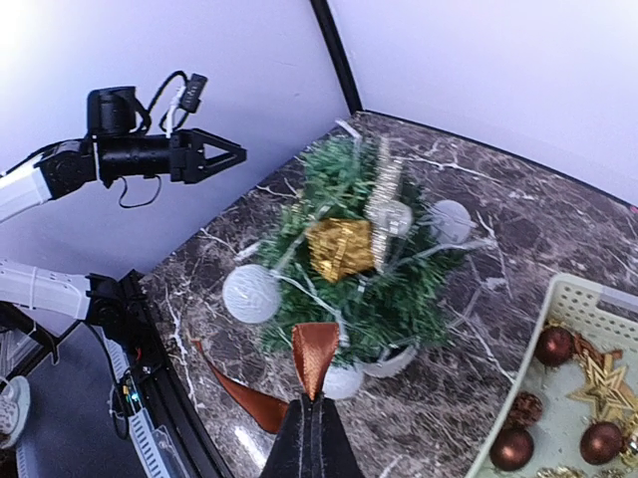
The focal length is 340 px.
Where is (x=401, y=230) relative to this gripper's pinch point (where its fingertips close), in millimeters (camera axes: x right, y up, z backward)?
(48, 57, -82)

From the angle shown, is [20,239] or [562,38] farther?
[20,239]

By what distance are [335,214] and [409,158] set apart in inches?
19.82

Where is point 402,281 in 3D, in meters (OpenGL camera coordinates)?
(0.061, -0.028, -0.221)

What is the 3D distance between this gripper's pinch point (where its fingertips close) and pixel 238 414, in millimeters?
389

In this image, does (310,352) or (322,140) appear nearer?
(310,352)

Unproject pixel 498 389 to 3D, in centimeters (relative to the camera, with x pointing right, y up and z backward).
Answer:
(22.0, -17.5, -33.0)

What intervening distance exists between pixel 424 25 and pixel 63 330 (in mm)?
1051

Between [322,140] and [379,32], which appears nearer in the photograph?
[379,32]

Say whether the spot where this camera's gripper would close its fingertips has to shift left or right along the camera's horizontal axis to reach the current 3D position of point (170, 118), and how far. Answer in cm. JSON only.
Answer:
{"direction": "left", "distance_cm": 18.3}

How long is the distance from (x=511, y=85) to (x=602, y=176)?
23.3 centimetres

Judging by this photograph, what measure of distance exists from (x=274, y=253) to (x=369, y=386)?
0.231 m

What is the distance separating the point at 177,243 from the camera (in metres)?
0.786

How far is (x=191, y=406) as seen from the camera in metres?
0.452

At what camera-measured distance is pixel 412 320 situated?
9.28 inches

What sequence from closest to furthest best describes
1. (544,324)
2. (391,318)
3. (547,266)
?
1. (391,318)
2. (544,324)
3. (547,266)

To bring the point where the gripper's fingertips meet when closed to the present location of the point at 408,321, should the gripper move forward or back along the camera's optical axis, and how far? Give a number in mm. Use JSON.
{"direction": "forward", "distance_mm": 142}

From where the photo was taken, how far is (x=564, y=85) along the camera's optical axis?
1.334ft

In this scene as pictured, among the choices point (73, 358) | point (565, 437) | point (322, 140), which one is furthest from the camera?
point (322, 140)

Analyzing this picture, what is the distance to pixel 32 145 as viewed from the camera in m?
0.488

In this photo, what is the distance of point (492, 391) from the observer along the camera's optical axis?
13.03 inches

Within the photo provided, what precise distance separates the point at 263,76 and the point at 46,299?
2.103ft

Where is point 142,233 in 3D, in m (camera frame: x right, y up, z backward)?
(-0.385, 0.015, -0.719)

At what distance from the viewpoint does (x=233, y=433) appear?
0.402 metres

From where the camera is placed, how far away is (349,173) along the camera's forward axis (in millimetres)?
215

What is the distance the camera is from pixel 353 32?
0.714 metres

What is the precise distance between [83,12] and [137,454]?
2.535ft
